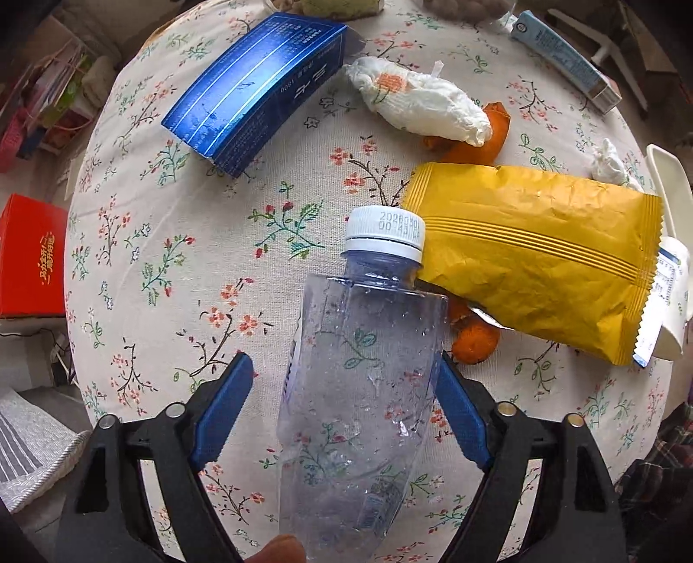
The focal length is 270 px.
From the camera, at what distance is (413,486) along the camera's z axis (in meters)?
0.121

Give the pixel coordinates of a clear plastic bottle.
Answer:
[364,389]

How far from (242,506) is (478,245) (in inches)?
8.26

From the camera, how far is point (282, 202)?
5.26 inches

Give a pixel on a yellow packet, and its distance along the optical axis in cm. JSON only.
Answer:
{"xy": [532, 260], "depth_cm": 7.9}

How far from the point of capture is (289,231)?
0.436 ft

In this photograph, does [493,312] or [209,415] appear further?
[493,312]

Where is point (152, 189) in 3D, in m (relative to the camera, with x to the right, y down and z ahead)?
(-0.131, -0.068, 0.143)

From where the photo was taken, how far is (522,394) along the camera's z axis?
0.119m

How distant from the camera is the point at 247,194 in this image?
13.5 cm

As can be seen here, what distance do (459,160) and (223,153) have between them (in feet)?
0.369

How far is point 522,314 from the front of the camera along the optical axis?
9.0 cm

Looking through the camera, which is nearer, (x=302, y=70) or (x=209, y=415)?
(x=209, y=415)

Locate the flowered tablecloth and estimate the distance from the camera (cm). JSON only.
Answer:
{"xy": [173, 269], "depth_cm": 13.8}

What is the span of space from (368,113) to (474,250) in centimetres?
10.2

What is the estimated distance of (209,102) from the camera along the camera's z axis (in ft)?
0.317

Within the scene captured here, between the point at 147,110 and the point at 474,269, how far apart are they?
0.270 meters

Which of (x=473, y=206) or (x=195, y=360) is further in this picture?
(x=195, y=360)

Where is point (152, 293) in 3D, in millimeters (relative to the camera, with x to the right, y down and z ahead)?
(-120, 4, 140)

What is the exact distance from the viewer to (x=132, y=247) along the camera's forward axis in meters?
0.142
